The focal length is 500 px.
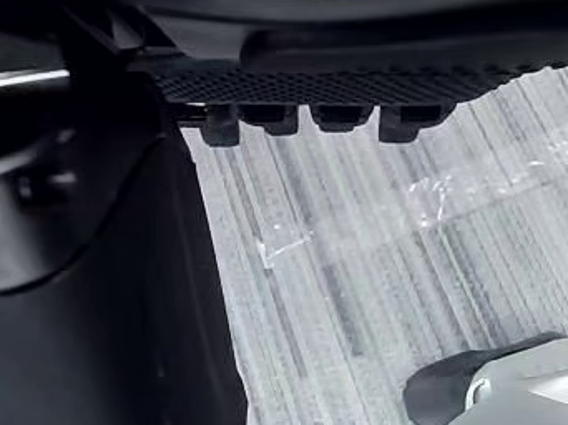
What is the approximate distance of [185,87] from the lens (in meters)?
0.08

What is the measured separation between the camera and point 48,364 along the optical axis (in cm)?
4.6

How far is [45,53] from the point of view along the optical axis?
0.05m

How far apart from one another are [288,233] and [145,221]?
1.917ft

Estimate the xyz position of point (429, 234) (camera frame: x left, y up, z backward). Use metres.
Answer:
(-0.171, -0.027, -0.600)

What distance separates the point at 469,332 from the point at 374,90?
0.54 m

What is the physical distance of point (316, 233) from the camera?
0.63 metres

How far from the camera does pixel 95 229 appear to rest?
0.149 ft

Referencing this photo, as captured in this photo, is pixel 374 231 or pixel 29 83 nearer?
pixel 29 83

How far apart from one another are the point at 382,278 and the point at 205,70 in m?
0.55

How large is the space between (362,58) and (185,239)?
0.111 feet

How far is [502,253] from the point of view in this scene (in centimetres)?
57.9

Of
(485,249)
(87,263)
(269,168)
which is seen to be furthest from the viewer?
(269,168)

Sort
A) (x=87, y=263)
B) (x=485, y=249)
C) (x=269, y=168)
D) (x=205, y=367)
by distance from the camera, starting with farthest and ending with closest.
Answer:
1. (x=269, y=168)
2. (x=485, y=249)
3. (x=205, y=367)
4. (x=87, y=263)

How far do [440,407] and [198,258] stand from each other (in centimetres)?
53.2

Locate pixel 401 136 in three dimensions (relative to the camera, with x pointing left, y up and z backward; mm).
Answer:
(-28, 18, -123)

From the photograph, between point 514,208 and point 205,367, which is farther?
point 514,208

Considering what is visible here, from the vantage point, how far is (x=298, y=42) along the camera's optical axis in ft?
0.21

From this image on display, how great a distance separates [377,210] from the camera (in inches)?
24.45

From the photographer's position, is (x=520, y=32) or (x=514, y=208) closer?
(x=520, y=32)

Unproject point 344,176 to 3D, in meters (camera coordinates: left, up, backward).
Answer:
(-0.076, 0.045, -0.640)

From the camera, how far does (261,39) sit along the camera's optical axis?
0.06m

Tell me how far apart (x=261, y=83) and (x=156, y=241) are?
0.119 feet
